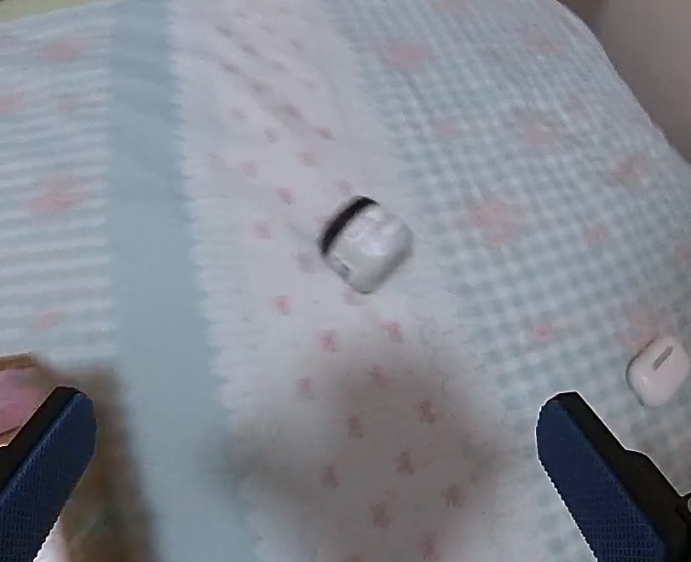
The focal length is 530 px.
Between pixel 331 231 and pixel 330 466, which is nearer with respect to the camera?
pixel 330 466

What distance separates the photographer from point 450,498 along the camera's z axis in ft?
1.02

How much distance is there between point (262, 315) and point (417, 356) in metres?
0.11

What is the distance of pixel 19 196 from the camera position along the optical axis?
0.38m

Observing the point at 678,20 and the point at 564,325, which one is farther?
the point at 678,20

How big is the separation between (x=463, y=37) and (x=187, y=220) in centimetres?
37.9

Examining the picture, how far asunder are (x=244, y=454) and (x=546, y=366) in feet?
0.72

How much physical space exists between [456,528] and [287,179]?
29.1 centimetres

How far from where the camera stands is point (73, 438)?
3.73 inches

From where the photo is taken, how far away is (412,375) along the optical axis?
35.1 centimetres

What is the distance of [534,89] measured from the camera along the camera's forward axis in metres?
0.52

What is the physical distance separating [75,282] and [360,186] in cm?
23.6

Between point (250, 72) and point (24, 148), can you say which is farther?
point (250, 72)

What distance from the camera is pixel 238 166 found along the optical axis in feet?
1.37

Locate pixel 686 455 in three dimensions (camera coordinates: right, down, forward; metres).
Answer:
(0.267, 0.139, 0.331)

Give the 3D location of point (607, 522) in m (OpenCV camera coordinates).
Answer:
(0.048, 0.044, 0.080)

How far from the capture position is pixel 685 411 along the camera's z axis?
0.35 metres

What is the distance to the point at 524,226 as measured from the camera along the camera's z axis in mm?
422

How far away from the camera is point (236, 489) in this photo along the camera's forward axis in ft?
0.99

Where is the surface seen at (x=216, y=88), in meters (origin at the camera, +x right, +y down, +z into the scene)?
(-0.119, -0.180, 0.458)

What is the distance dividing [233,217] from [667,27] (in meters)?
0.64

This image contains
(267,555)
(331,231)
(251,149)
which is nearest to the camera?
(267,555)

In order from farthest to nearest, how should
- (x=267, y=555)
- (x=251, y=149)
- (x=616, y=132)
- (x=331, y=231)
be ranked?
(x=616, y=132) → (x=251, y=149) → (x=331, y=231) → (x=267, y=555)
